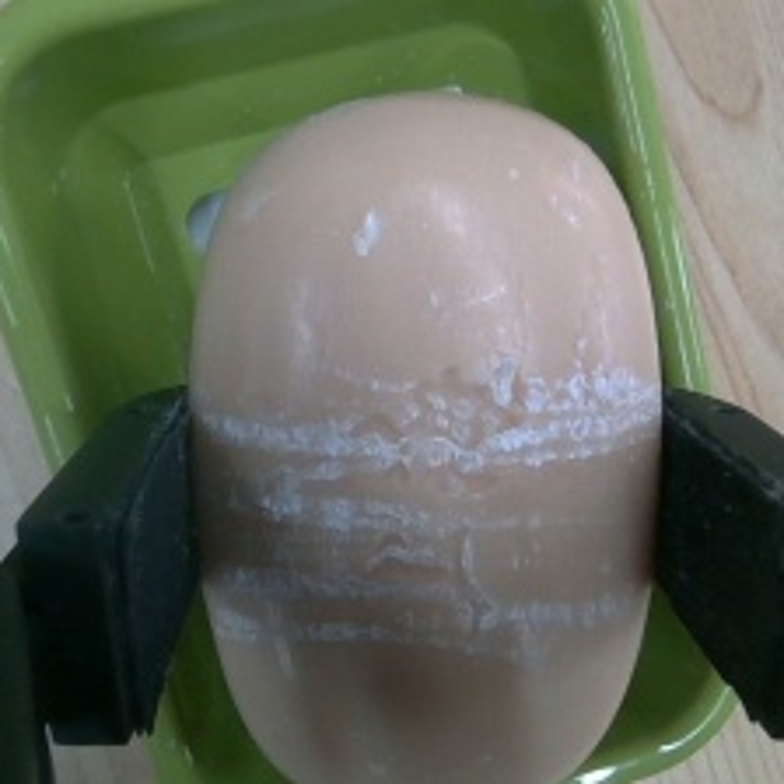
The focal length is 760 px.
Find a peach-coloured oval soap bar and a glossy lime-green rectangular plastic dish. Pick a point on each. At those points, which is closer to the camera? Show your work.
Peach-coloured oval soap bar: at (425, 365), depth: about 7.1 cm
Glossy lime-green rectangular plastic dish: at (120, 96), depth: about 11.3 cm
Depths: 7.1 < 11.3
Closer: peach-coloured oval soap bar
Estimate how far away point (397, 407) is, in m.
0.071
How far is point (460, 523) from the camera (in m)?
0.073
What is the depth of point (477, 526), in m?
0.073
